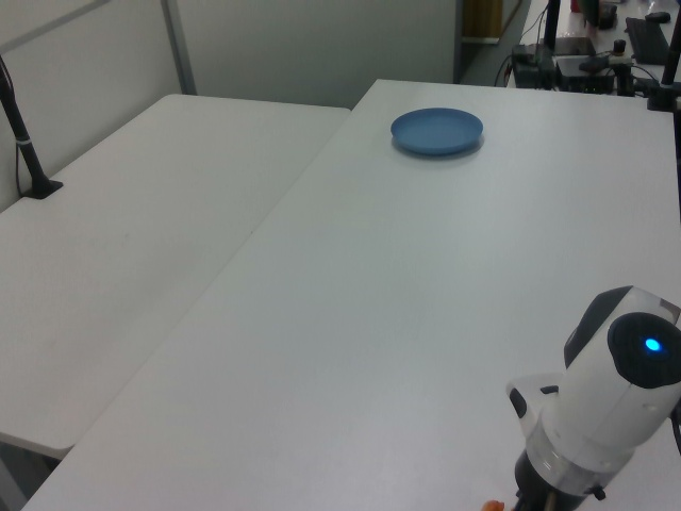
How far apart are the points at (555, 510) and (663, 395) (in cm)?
20.0
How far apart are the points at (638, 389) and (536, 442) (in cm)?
13.9
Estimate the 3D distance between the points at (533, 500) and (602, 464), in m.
0.106
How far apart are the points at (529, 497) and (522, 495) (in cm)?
0.9
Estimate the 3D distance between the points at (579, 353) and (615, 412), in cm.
5.9
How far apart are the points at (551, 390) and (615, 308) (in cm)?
11.2
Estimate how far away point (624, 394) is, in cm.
51.7
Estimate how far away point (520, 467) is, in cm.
66.4
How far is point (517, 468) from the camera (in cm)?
67.1
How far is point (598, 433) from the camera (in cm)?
54.8
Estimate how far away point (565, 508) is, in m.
0.639
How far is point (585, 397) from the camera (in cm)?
54.4
